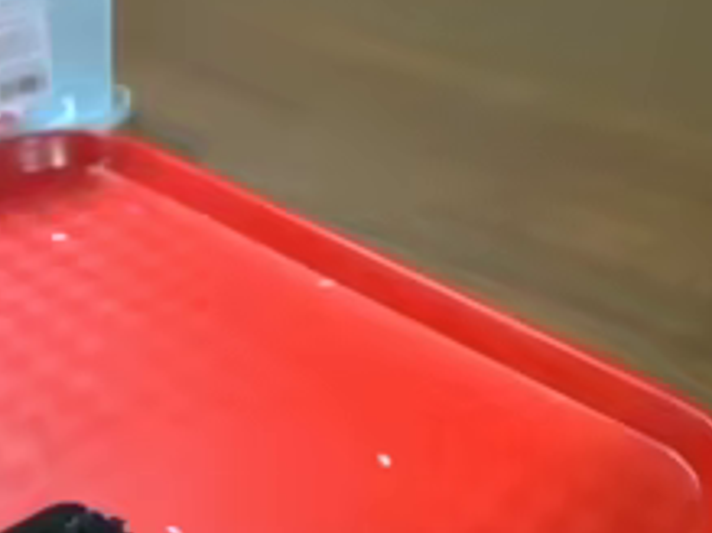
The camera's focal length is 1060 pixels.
what depth is the spot at pixel (583,381) at
No need to be exact. Answer in a sentence. Answer: Its depth is about 41cm.
what depth is the spot at pixel (216,157) at
No need to be exact. Answer in a sentence. Answer: Its depth is about 59cm.
what depth is the spot at pixel (625,242) at
No need to be exact. Answer in a sentence. Answer: Its depth is about 52cm.
what depth is the spot at pixel (655,43) at
No need to be exact. Answer in a sentence. Answer: Its depth is about 63cm.
what depth is the spot at pixel (541,440) at
No need to be exact. Answer in a sentence. Answer: Its depth is about 39cm.
what depth is the spot at pixel (554,303) at
No need to be exact. Answer in a sentence. Answer: Its depth is about 47cm.
What is the depth value of the spot at pixel (290,66)? No need to be exact. Tell me briefly. Answer: About 71cm from the camera.
